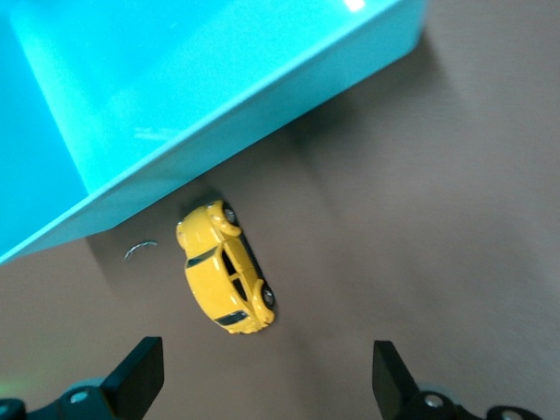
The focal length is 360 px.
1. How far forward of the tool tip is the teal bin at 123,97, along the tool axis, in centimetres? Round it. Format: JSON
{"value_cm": 16}
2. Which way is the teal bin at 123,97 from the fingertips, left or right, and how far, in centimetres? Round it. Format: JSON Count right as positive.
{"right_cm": -13}
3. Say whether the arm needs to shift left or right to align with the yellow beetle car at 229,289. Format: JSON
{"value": "left"}
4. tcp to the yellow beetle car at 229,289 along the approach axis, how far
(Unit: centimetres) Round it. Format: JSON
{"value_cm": 9}
